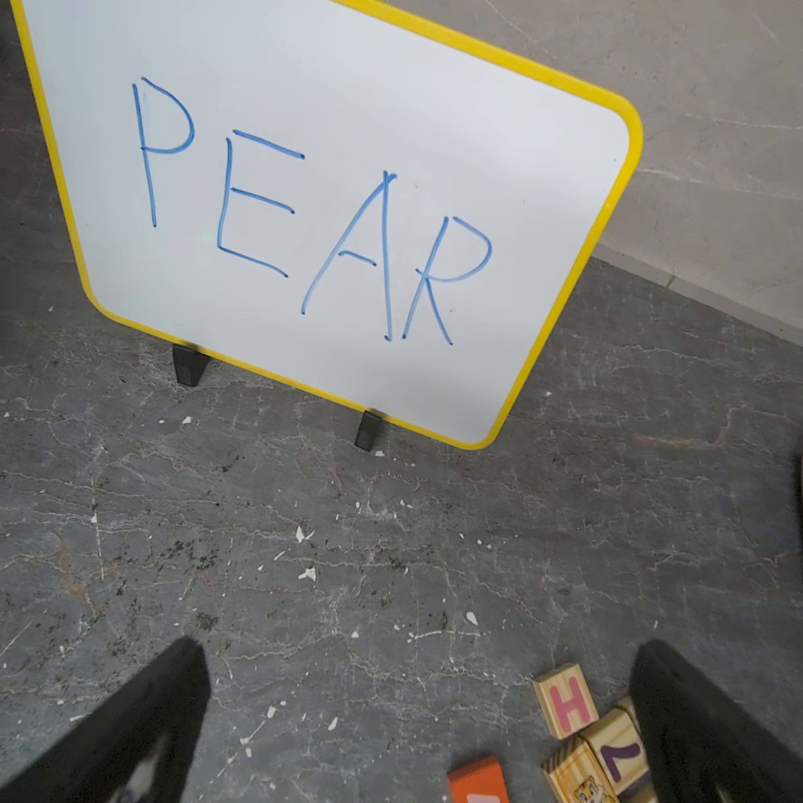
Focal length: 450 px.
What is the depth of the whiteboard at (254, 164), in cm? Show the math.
Physical span ≈ 29.7 cm
Endpoints: (33, 83), (575, 282)
Span in pixels = sqrt((575 - 33)^2 + (282 - 83)^2) = 577 px
Depth = focal length * physical span / span in pixels = 450 * 29.7 / 577 = 23.2 cm
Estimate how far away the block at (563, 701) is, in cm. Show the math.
Physical span ≈ 3.2 cm
Endpoints: (542, 710), (589, 692)
Span in pixels = sqrt((589 - 542)^2 + (710 - 692)^2) = 50 px
Depth = focal length * physical span / span in pixels = 450 * 3.2 / 50 = 28.8 cm
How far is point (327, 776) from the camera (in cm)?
25.6
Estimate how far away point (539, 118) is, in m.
0.20
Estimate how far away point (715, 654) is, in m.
0.32
